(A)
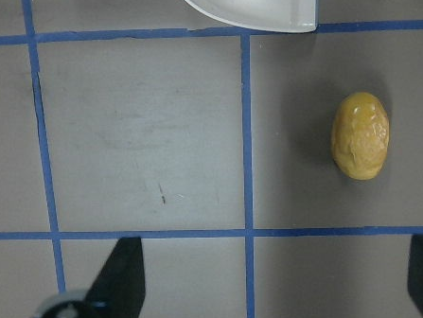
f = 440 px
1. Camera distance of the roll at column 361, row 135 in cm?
42.6 centimeters
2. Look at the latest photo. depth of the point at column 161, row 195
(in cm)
52.2 centimeters
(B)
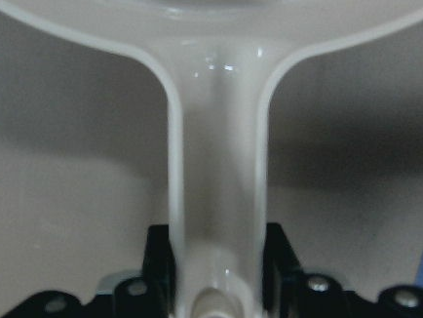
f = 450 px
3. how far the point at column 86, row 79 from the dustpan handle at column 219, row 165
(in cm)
8.0 centimeters
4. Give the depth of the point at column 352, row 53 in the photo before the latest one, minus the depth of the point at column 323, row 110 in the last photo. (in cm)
26.7 centimeters
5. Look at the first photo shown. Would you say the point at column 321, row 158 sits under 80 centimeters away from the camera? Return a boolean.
True
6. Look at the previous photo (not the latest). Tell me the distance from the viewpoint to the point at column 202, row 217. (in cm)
52.0 centimeters
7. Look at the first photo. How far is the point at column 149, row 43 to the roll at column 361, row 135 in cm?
25.4 centimeters
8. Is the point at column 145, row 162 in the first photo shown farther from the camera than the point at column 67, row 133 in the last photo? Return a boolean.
True
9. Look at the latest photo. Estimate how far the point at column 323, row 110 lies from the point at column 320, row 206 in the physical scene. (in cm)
4.5 centimeters
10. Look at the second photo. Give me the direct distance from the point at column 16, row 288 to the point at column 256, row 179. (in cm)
14.1 centimeters
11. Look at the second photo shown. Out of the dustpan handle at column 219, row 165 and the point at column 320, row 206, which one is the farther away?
The point at column 320, row 206
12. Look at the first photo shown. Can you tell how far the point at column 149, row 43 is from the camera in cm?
49.7 centimeters
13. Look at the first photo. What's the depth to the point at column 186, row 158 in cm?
51.2 centimeters
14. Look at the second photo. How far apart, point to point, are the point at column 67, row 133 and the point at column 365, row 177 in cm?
13.9 centimeters
